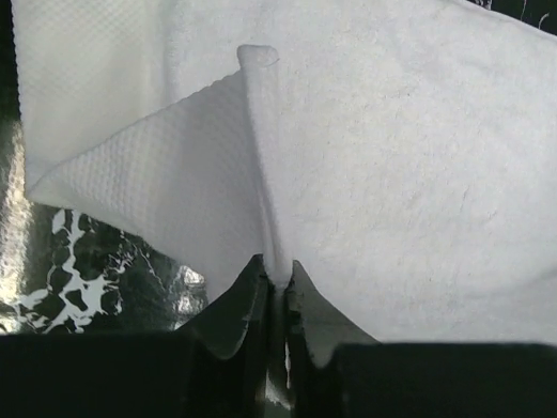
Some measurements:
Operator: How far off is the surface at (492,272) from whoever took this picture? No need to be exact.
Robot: 42cm
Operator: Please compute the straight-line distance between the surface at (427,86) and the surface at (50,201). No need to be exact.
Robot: 30cm
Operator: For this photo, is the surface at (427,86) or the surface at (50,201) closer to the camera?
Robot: the surface at (50,201)
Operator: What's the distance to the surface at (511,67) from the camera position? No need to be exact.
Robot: 38cm
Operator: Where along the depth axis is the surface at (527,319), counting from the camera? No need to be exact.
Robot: 45cm
